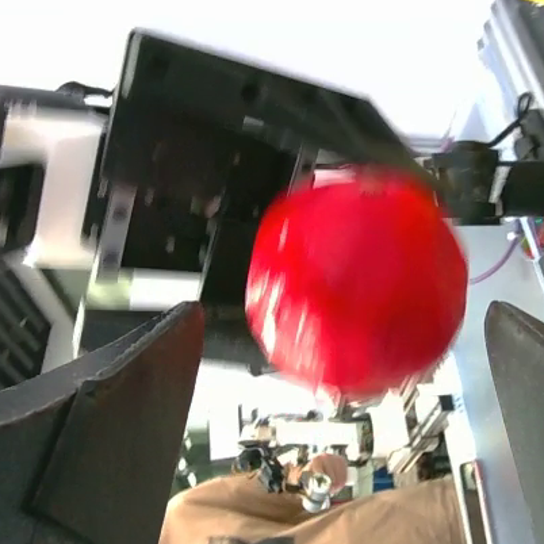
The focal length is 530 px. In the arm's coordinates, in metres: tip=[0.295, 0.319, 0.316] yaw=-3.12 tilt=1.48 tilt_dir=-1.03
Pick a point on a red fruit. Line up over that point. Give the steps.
Red fruit: pixel (355, 288)
Where the gripper would land: (344, 308)
Error right in the picture ≈ -0.001 m
Error up in the picture ≈ 0.006 m
Picture right, in the arm's axes = (cos(yaw), sin(yaw)) = (cos(-3.12), sin(-3.12)) = (-1.000, -0.022)
Picture up, in the arm's axes = (-sin(yaw), cos(yaw)) = (0.022, -1.000)
Move = error right · picture right + error up · picture up = -0.001 · (-1.000, -0.022) + 0.006 · (0.022, -1.000) = (0.001, -0.006) m
Goal = tip + move = (0.295, 0.319) + (0.001, -0.006) = (0.296, 0.313) m
Length of the move = √(0.001² + (-0.006)²) = 0.006 m
Lined up already (within 0.02 m)? 0.006 < 0.02, so yes
